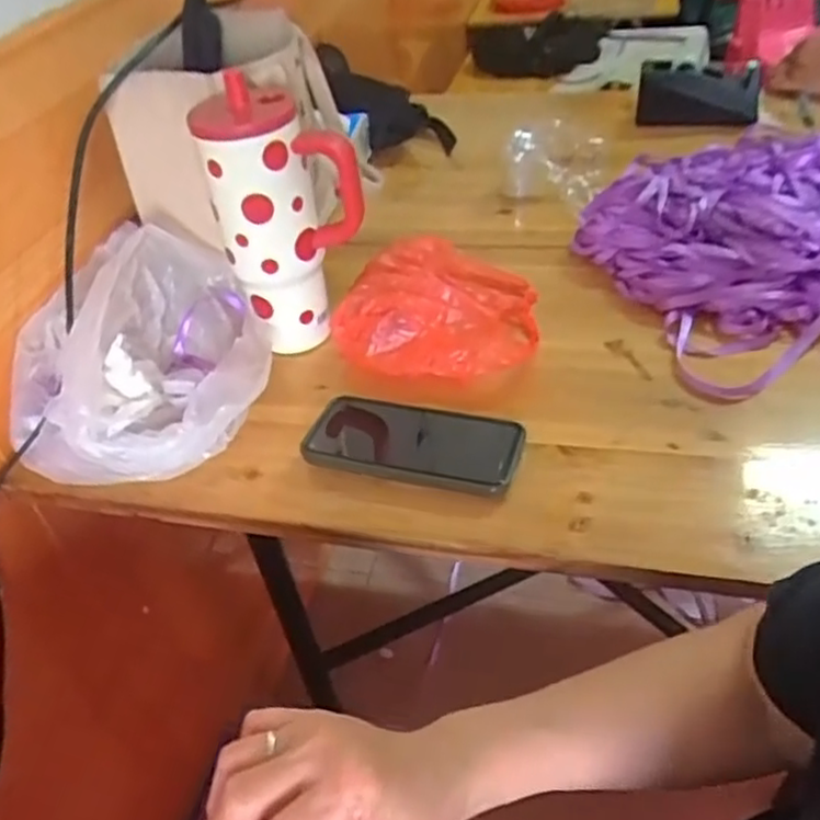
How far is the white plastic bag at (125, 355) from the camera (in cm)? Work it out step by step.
Opposite edges: (127, 222), (127, 483)
True span: about 21.9 cm
Span in the image = 483 - 222 = 261 px
Focal length: about 760 px
Distance from the camera = focal length * true span / span in the image = 760 * 21.9 / 261 = 63.8 cm
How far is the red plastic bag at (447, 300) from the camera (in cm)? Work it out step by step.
Opposite edges: (331, 329), (539, 330)
True span: about 18.8 cm
Span in the image = sqrt((539 - 331)^2 + (330 - 329)^2) = 208 px
Distance from the camera = focal length * true span / span in the image = 760 * 18.8 / 208 = 68.7 cm
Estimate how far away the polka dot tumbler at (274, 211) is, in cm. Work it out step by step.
Opposite edges: (233, 68), (316, 347)
True span: about 24.2 cm
Span in the image = sqrt((316 - 233)^2 + (347 - 68)^2) = 291 px
Distance from the camera = focal length * true span / span in the image = 760 * 24.2 / 291 = 63.2 cm
